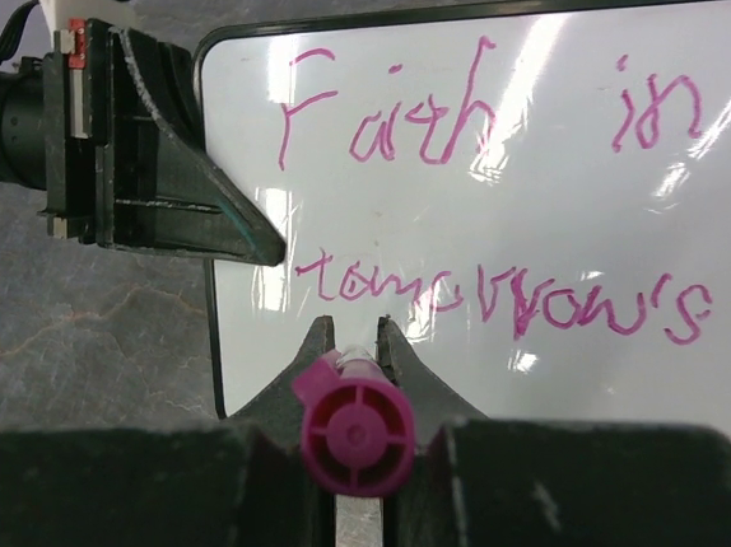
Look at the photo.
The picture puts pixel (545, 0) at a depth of 183 mm.
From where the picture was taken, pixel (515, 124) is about 195 mm away.
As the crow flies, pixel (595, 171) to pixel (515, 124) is 36 mm.
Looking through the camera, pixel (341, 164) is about 223 mm away.
